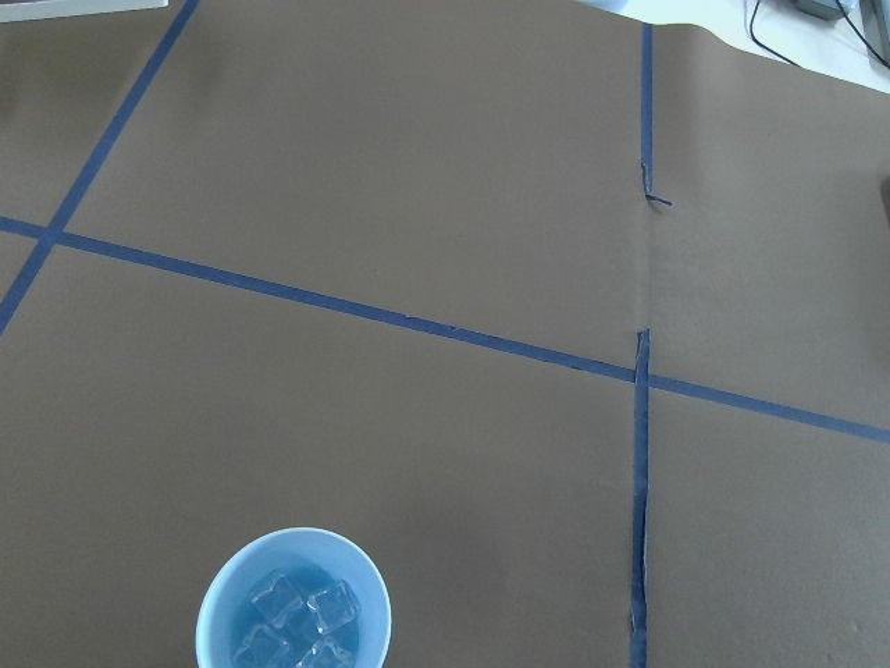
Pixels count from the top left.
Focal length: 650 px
A gripper closing on the ice at (331, 604) needs an opening of about two centimetres.
